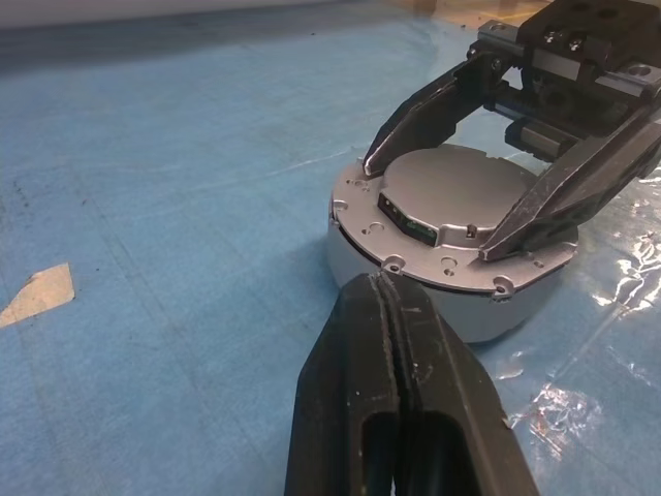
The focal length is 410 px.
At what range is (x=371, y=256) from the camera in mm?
139

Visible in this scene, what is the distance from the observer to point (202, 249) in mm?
194

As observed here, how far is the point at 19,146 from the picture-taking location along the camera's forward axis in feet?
0.849

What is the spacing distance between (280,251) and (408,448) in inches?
5.59

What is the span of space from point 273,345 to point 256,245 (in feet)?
0.194

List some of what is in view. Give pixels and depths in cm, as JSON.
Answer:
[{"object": "housing wall", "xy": [475, 316], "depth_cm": 13.6}]

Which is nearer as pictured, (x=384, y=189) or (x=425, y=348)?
(x=425, y=348)

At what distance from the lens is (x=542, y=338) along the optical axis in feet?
0.554

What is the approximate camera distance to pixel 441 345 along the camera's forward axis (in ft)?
0.222

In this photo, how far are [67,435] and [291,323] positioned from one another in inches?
3.23

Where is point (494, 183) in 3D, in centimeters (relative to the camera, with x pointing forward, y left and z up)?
(16.0, -6.4, 2.7)

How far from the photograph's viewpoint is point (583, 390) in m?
0.152

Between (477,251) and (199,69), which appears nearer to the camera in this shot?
(477,251)

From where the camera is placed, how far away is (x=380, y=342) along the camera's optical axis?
2.70 inches

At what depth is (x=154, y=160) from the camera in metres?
0.254

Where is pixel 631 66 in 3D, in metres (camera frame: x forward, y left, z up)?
(0.137, -0.102, 0.063)

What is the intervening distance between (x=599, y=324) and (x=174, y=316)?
0.181 meters

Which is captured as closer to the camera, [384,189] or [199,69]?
[384,189]
